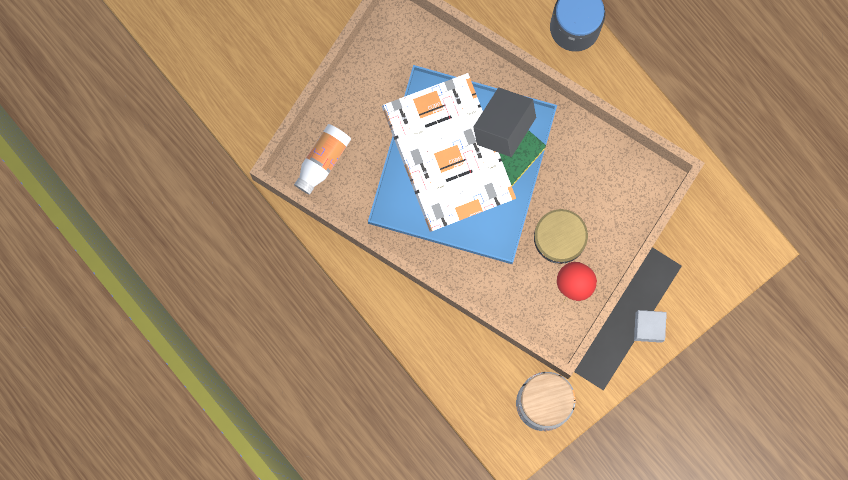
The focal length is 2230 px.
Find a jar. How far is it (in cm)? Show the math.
Pixel: (577, 23)
Edge pixels: (550, 26), (601, 26)
Size in pixels = 601 - 550 = 51 px
Physical size: about 8.5 cm
Depth = focal length * physical size / size in pixels = 2230 * 8.5 / 51 = 371.7 cm
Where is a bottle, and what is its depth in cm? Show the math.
Pixel: (322, 158)
Edge pixels: (301, 190), (340, 130)
Size in pixels = sqrt((340 - 301)^2 + (190 - 130)^2) = 72 px
Physical size: about 11.5 cm
Depth = focal length * physical size / size in pixels = 2230 * 11.5 / 72 = 356.2 cm
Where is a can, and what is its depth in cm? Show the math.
Pixel: (560, 236)
Edge pixels: (561, 209), (561, 263)
Size in pixels = 263 - 209 = 54 px
Physical size: about 8.7 cm
Depth = focal length * physical size / size in pixels = 2230 * 8.7 / 54 = 359.3 cm
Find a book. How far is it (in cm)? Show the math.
Pixel: (447, 153)
Edge pixels: (424, 89), (472, 214)
Size in pixels = sqrt((472 - 424)^2 + (214 - 89)^2) = 134 px
Physical size: about 21.1 cm
Depth = focal length * physical size / size in pixels = 2230 * 21.1 / 134 = 351.1 cm
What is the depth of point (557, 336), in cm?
357.2
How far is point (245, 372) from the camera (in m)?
4.364
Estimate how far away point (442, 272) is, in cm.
358.5
